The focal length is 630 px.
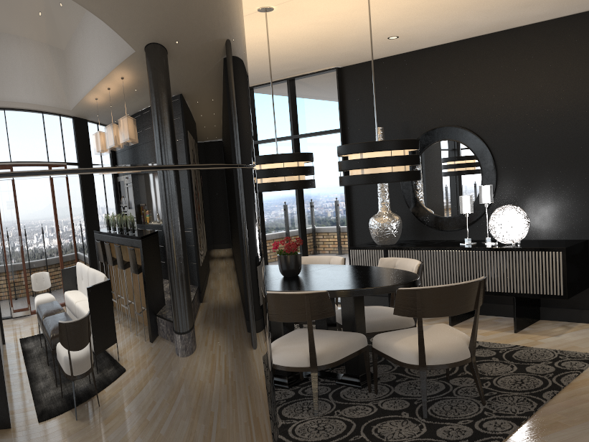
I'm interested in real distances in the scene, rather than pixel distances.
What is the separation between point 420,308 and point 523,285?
2.21 m

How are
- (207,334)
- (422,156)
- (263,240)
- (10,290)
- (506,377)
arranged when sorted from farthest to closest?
(263,240)
(422,156)
(506,377)
(207,334)
(10,290)

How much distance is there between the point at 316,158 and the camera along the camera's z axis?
7.62 metres

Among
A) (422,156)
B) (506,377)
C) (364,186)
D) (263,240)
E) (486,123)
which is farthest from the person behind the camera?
(263,240)

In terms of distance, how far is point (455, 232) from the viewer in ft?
21.4

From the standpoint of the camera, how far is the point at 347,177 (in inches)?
159

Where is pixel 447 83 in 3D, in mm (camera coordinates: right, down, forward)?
(1532, -1372, 6438)

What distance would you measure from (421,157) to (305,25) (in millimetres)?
2083

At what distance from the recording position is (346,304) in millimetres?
4399

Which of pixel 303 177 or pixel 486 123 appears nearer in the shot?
pixel 303 177

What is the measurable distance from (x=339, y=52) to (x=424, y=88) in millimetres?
949

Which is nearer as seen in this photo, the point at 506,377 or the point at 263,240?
the point at 506,377

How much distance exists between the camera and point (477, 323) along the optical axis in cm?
382

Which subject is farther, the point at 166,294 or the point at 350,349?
the point at 350,349

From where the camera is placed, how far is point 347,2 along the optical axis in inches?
186

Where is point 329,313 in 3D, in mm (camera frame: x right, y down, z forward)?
(214, 562, 3832)

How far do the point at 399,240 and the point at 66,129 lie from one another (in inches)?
245

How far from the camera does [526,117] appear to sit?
5941 mm

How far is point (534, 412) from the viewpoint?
3.68 meters

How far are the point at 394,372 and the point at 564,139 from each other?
2.73 m

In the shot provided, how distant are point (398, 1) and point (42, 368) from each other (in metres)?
4.43

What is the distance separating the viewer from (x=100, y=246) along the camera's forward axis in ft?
3.16

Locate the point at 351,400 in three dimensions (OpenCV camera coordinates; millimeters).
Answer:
(376, 1176, 4079)
